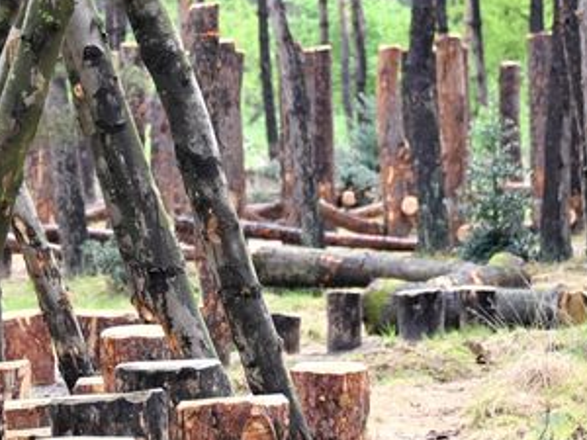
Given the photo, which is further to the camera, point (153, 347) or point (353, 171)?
point (353, 171)

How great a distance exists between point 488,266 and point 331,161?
18.9 metres

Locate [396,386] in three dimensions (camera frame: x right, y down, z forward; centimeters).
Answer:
(61, 98, 2131)

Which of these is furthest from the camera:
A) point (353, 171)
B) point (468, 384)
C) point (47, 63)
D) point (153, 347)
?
point (353, 171)

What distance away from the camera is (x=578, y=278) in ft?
102

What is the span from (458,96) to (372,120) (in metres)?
10.4

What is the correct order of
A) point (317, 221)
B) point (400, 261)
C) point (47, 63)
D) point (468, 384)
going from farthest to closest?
1. point (317, 221)
2. point (400, 261)
3. point (468, 384)
4. point (47, 63)

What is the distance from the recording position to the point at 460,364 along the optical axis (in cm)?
2214

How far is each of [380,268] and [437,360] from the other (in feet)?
22.6

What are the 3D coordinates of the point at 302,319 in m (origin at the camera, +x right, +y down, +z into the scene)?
(0.07, 0.77, 27.79)

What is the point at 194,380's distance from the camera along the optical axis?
1261cm

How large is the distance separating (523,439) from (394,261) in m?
12.8

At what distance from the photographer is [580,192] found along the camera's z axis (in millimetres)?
41814

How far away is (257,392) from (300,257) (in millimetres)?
17535

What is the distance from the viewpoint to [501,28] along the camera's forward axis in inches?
3043

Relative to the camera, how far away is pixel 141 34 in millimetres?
13172

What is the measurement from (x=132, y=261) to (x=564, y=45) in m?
17.0

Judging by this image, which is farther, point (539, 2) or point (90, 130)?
point (539, 2)

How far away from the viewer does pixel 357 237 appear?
39501 millimetres

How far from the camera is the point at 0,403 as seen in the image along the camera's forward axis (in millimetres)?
13530

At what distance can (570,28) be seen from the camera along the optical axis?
97.3ft

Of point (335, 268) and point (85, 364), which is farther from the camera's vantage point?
point (335, 268)

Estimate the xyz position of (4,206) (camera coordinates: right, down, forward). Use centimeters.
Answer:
(-100, -5, 1250)
